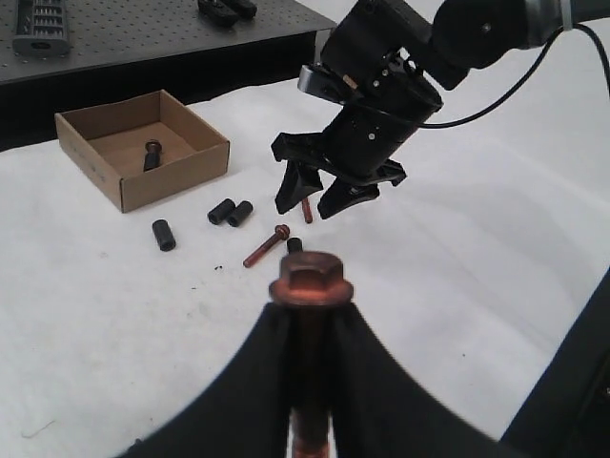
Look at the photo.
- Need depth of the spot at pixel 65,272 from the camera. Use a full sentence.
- The camera's distance to the spot at pixel 65,272 comes out to 0.453 m.
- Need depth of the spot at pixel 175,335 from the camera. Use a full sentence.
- The camera's distance to the spot at pixel 175,335 comes out to 0.425 m.
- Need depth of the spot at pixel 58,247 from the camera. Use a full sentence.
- The camera's distance to the spot at pixel 58,247 comes out to 0.474 m.
